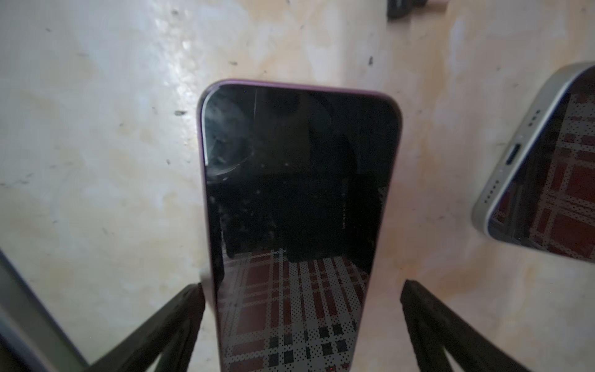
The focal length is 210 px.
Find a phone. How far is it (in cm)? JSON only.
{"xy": [300, 145], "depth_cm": 8.1}
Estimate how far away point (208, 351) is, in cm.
12.5
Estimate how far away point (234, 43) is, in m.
0.07
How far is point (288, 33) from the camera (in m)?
0.07
